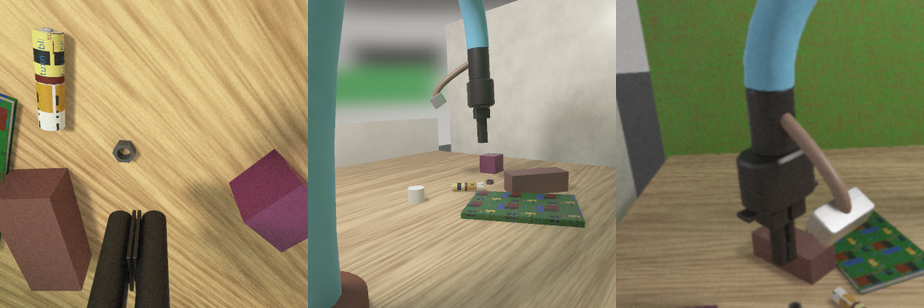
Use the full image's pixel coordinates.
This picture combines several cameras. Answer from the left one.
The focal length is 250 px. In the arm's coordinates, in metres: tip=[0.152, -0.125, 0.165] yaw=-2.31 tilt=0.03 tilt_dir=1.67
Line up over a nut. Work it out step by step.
Nut: pixel (122, 156)
Spot straight below the gripper: (148, 137)
Gap right in the picture: about -0.022 m
Gap up in the picture: about -0.016 m
Picture right, in the arm's axes = (cos(yaw), sin(yaw)) = (cos(-2.31), sin(-2.31)) = (-0.674, -0.739)
Picture up, in the arm's axes = (-sin(yaw), cos(yaw)) = (0.739, -0.674)
Move = gap right * picture right + gap up * picture up = -0.022 * (-0.674, -0.739) + (-0.016) * (0.739, -0.674) = (0.003, 0.027) m
Target = tip + move = (0.152, -0.125) + (0.003, 0.027) = (0.155, -0.098) m
Distance to move = sqrt(0.003^2 + 0.027^2) = 0.027 m
Lined up already (within 0.02 m)? 0.027 >= 0.02, so no
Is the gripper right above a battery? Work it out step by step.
Battery: pixel (49, 77)
Spot straight below the gripper: (148, 137)
Gap right in the picture: about -0.061 m
Gap up in the picture: about 0.051 m
Picture right, in the arm's axes = (cos(yaw), sin(yaw)) = (cos(-2.31), sin(-2.31)) = (-0.674, -0.739)
Picture up, in the arm's axes = (-sin(yaw), cos(yaw)) = (0.739, -0.674)
Move = gap right * picture right + gap up * picture up = -0.061 * (-0.674, -0.739) + 0.051 * (0.739, -0.674) = (0.079, 0.011) m
Target = tip + move = (0.152, -0.125) + (0.079, 0.011) = (0.231, -0.114) m
Distance to move = sqrt(0.079^2 + 0.011^2) = 0.080 m
Lined up (within 0.02 m)? 0.080 >= 0.02, so no
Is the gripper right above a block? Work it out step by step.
Block: pixel (279, 203)
Spot straight below the gripper: (148, 137)
Gap right in the picture: about 0.091 m
Gap up in the picture: about -0.025 m
Picture right, in the arm's axes = (cos(yaw), sin(yaw)) = (cos(-2.31), sin(-2.31)) = (-0.674, -0.739)
Picture up, in the arm's axes = (-sin(yaw), cos(yaw)) = (0.739, -0.674)
Move = gap right * picture right + gap up * picture up = 0.091 * (-0.674, -0.739) + (-0.025) * (0.739, -0.674) = (-0.080, -0.050) m
Target = tip + move = (0.152, -0.125) + (-0.080, -0.050) = (0.072, -0.175) m
Distance to move = sqrt((-0.080)^2 + (-0.050)^2) = 0.094 m
Lined up (within 0.02 m)? 0.094 >= 0.02, so no
